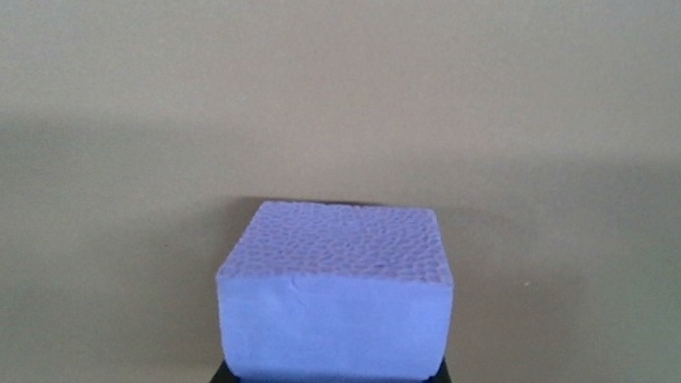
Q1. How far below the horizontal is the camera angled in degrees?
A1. 71

